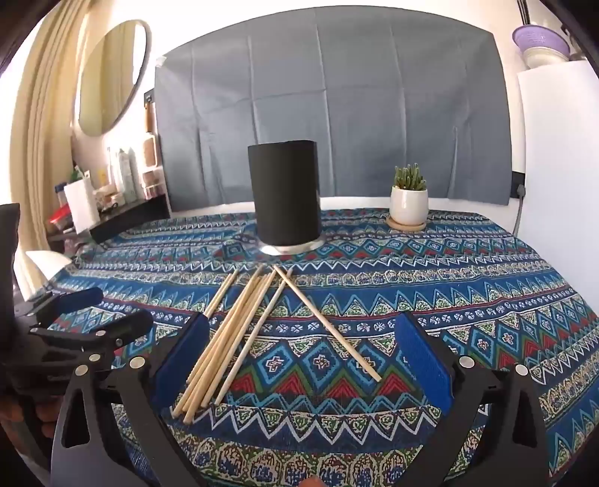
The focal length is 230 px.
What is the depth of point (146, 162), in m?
0.659
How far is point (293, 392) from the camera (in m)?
0.139
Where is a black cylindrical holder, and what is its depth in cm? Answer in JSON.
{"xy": [283, 169], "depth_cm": 30.1}
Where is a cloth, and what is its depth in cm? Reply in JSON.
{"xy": [300, 411], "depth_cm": 12.4}
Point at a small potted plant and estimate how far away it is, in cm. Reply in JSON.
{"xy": [408, 210], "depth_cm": 38.1}
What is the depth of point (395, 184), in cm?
40.3
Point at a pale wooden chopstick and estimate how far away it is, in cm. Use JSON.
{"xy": [313, 308], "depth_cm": 21.7}
